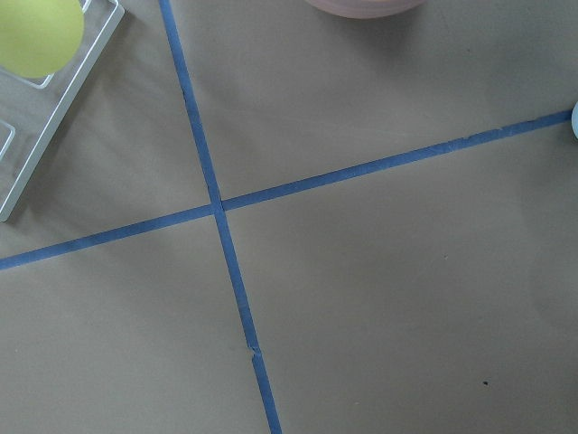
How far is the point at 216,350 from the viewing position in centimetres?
37.5

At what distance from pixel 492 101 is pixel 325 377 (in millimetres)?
287

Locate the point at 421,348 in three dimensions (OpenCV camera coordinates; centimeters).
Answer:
(11.7, 11.5, 37.3)

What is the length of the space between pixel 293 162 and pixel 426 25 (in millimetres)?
169

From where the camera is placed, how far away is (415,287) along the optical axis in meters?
0.373

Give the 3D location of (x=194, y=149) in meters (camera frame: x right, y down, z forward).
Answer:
(-0.085, -0.062, 0.375)

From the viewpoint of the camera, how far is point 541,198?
1.223ft

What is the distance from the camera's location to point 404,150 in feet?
1.227

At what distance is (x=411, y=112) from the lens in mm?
374

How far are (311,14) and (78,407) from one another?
408mm

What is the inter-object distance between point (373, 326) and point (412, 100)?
20.4 centimetres

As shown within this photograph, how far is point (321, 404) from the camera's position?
0.374m

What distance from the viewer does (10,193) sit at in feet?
1.216

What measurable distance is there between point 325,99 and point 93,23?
0.712 ft

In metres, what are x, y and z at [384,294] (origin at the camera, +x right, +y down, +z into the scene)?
(0.084, 0.066, 0.374)

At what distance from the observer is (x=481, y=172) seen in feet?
1.225

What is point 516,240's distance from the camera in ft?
1.223

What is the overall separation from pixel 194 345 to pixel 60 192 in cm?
18.3
